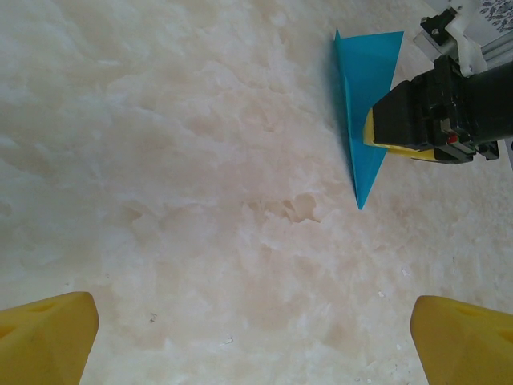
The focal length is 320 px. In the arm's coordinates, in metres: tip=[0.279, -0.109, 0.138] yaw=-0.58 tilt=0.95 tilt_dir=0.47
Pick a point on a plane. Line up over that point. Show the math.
Plane: at (365, 89)
Where the gripper would land: (135, 305)
Gap right in the image ~ 0.211 m
Gap up in the image ~ 0.227 m
Image right, in the arm's axes = (cos(yaw), sin(yaw)) = (cos(-0.58), sin(-0.58)) = (0.836, -0.548)
Image up, in the arm's axes = (-sin(yaw), cos(yaw)) = (0.548, 0.836)
Move = gap right * image right + gap up * image up = 0.211 * (0.836, -0.548) + 0.227 * (0.548, 0.836) = (0.301, 0.074) m
Goal = tip + move = (0.279, -0.109) + (0.301, 0.074) = (0.580, -0.035) m
Length of the move = sqrt(0.301**2 + 0.074**2) = 0.310 m
Lined up before the move (within 0.02 m)? 0.310 >= 0.02, so no
